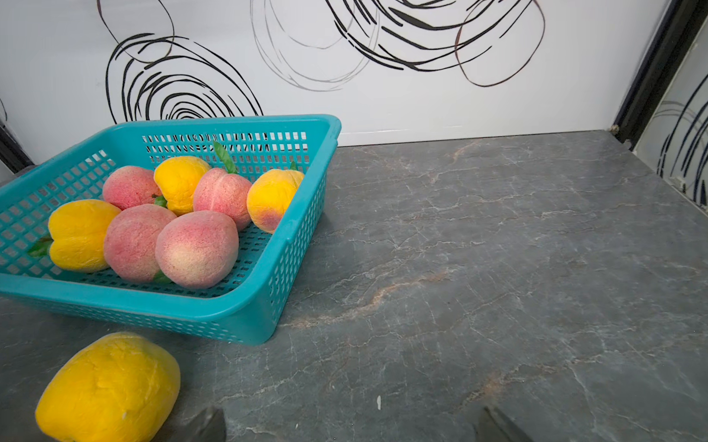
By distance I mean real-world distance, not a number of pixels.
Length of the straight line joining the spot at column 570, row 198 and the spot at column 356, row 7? Looks like 38.5 cm.
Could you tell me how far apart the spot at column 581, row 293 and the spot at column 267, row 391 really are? I'd say 28.6 cm.
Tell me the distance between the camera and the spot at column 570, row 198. About 35.5 cm.
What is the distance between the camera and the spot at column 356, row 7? 43.7 cm from the camera.
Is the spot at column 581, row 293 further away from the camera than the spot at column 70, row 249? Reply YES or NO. NO
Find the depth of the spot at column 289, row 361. About 24.8 cm.
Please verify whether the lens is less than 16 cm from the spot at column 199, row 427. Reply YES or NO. YES
